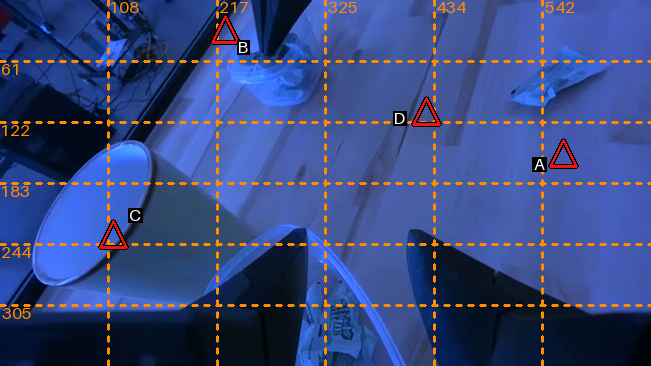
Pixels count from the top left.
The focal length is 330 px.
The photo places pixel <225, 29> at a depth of 50 cm.
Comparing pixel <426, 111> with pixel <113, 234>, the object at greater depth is pixel <426, 111>.
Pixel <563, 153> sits 21 cm from the camera.
